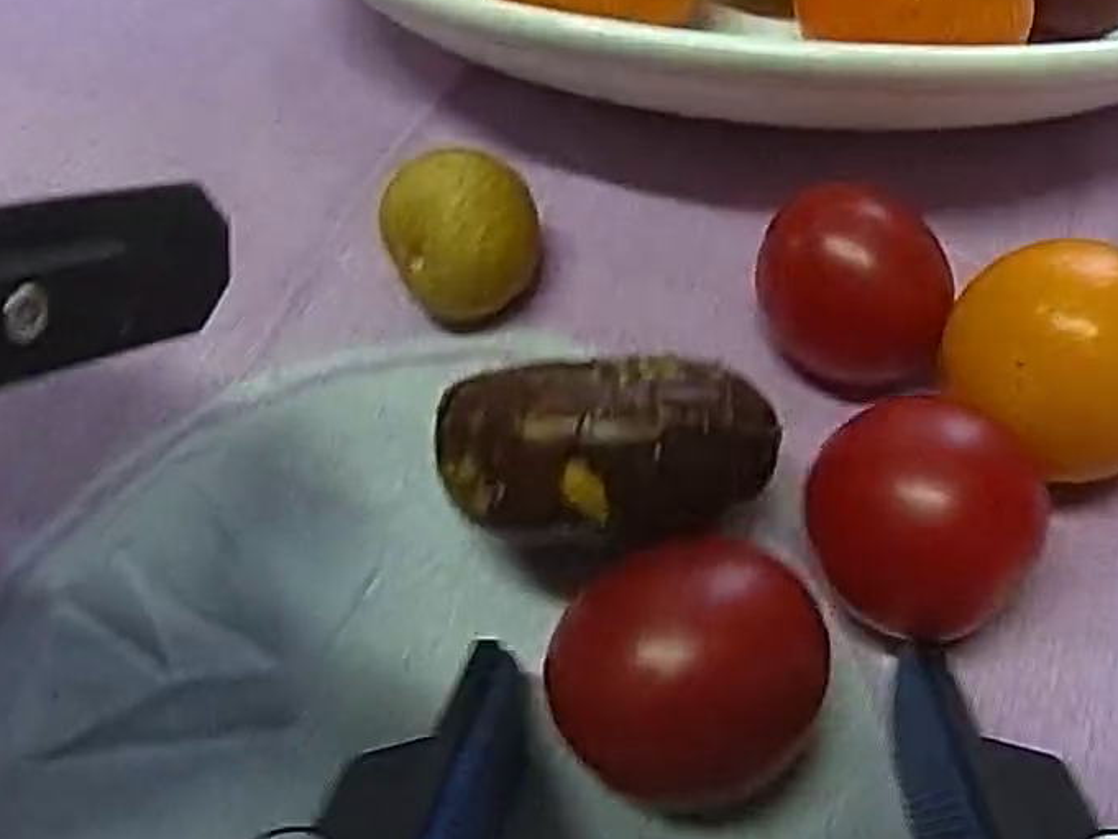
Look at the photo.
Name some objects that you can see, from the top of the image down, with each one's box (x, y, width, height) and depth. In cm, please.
1. green round fruit: [378, 148, 164, 180], 14.8 cm
2. red cherry tomato: [757, 184, 197, 208], 14.0 cm
3. brown date fruit: [433, 356, 348, 189], 10.7 cm
4. red cherry tomato: [806, 396, 245, 246], 11.5 cm
5. red cherry tomato: [543, 537, 286, 274], 10.2 cm

